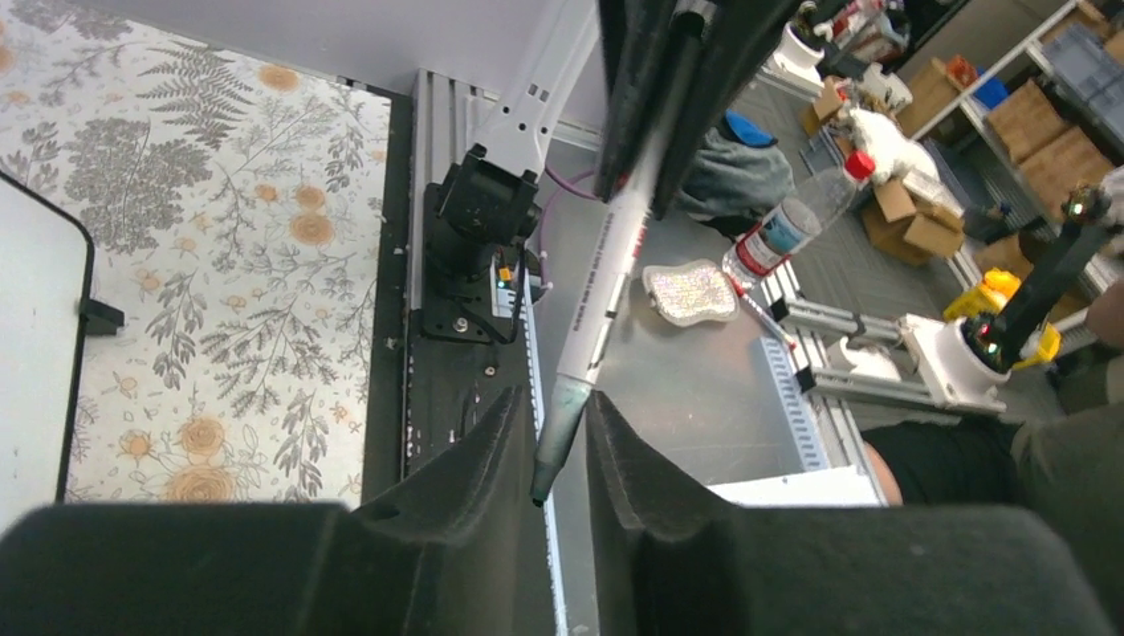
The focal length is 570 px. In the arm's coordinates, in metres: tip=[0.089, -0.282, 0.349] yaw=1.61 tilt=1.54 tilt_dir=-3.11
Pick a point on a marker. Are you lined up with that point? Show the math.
Marker: at (622, 228)
Spot straight below the gripper: (556, 395)
Offset right in the image ≈ -0.002 m
Offset up in the image ≈ 0.023 m
Image right, in the arm's axes = (cos(yaw), sin(yaw)) = (cos(1.61), sin(1.61)) = (-0.039, 0.999)
Image up, in the arm's axes = (-sin(yaw), cos(yaw)) = (-0.999, -0.039)
Move = offset right × image right + offset up × image up = -0.002 × (-0.039, 0.999) + 0.023 × (-0.999, -0.039) = (-0.023, -0.003) m
Target = tip + move = (0.089, -0.282) + (-0.023, -0.003) = (0.066, -0.285) m
Length of the move = √((-0.023)² + (-0.003)²) = 0.023 m
Lined up (within 0.02 m)? 0.023 ≥ 0.02, so no
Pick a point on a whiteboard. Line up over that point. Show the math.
Whiteboard: at (44, 239)
Spot straight below the gripper: (556, 395)
Offset right in the image ≈ -0.262 m
Offset up in the image ≈ 0.200 m
Image right, in the arm's axes = (cos(yaw), sin(yaw)) = (cos(1.61), sin(1.61)) = (-0.039, 0.999)
Image up, in the arm's axes = (-sin(yaw), cos(yaw)) = (-0.999, -0.039)
Move = offset right × image right + offset up × image up = -0.262 × (-0.039, 0.999) + 0.200 × (-0.999, -0.039) = (-0.190, -0.270) m
Target = tip + move = (0.089, -0.282) + (-0.190, -0.270) = (-0.101, -0.552) m
Length of the move = √((-0.190)² + (-0.270)²) = 0.330 m
Lined up before moving (within 0.02 m)? 0.330 ≥ 0.02, so no
